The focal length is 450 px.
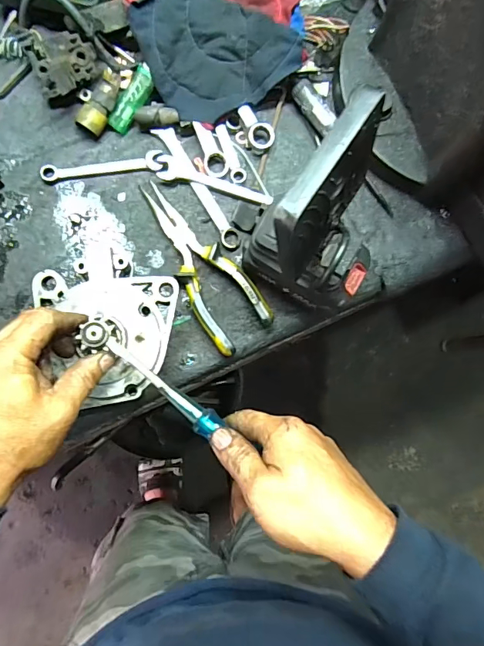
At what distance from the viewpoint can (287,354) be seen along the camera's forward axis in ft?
4.286

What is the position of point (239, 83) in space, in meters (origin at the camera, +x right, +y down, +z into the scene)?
(-0.003, -0.257, 0.481)

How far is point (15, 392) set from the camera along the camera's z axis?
30.4 cm

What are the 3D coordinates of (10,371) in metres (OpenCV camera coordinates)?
(-0.158, 0.033, 0.305)

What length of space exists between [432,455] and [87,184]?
3.957 feet

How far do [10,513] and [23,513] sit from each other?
1.25 inches

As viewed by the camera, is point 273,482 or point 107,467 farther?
point 107,467

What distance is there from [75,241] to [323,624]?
409 millimetres

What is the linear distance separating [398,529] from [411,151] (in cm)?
37.3

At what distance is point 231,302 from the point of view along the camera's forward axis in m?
0.480

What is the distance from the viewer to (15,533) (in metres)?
1.201

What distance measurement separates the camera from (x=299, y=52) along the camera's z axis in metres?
0.457

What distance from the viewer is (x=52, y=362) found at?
387mm

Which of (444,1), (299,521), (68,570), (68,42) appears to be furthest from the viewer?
(68,570)

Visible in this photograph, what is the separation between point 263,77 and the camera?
476mm

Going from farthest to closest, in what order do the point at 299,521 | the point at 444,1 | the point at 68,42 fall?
the point at 68,42
the point at 444,1
the point at 299,521

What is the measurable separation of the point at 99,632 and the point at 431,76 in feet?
2.012

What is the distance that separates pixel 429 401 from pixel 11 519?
3.947ft

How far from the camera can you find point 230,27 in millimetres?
463

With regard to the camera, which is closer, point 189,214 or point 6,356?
point 6,356

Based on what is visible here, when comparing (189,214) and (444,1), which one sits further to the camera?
(189,214)

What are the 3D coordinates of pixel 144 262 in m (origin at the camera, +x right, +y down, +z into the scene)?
(-0.105, -0.065, 0.480)

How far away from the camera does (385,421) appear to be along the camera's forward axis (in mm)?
1301
